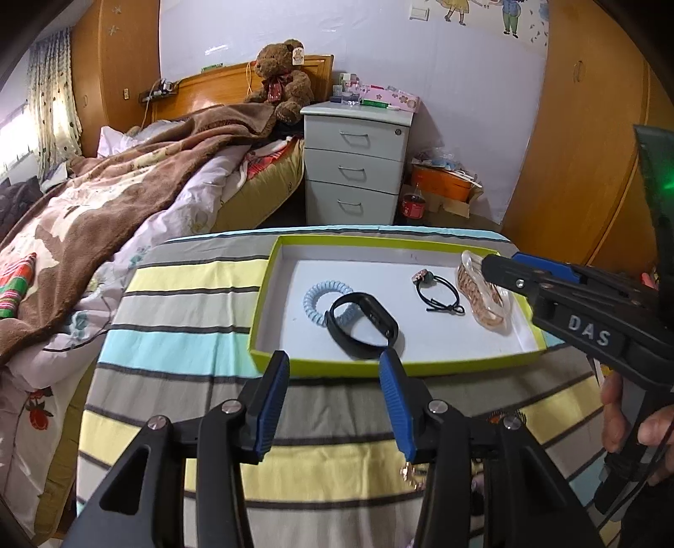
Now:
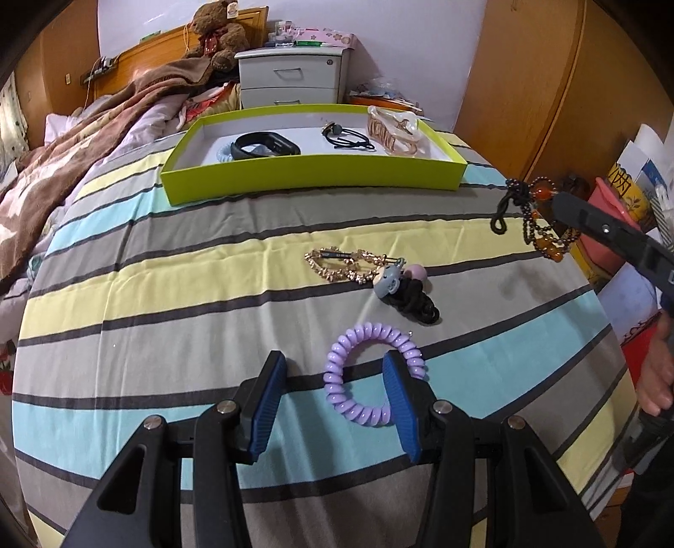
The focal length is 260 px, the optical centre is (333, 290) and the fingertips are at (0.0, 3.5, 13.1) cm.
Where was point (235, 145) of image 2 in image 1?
[330, 315]
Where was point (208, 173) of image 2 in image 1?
[308, 363]
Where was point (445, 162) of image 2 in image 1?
[533, 352]
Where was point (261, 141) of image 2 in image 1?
[354, 300]
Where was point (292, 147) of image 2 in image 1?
[390, 324]
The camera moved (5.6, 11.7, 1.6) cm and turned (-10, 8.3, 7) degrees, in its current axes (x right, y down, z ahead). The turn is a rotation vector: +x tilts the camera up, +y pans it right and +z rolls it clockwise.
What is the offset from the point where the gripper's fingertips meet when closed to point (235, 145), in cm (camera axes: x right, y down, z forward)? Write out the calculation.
In image 1: (330, 315)
Lens distortion: too large to triangulate
Estimated depth: about 19.5 cm
Right of the camera: about -8.8 cm
Down from the camera: about -13.0 cm
From the fingertips = (right, down, depth) - fingertips = (-8.8, -13.0, 19.5) - (0.0, 3.5, 13.1) = (-8.8, -16.5, 6.4) cm
Between the fingers? no
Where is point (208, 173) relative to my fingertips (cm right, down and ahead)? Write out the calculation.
In image 1: (308, 363)
Lens distortion: too large to triangulate
Estimated depth: about 17.0 cm
Right of the camera: about -9.7 cm
Down from the camera: about -9.1 cm
From the fingertips = (right, down, depth) - fingertips = (-9.7, -9.1, 17.0) - (0.0, 3.5, 13.1) = (-9.7, -12.6, 3.9) cm
Between the fingers? no
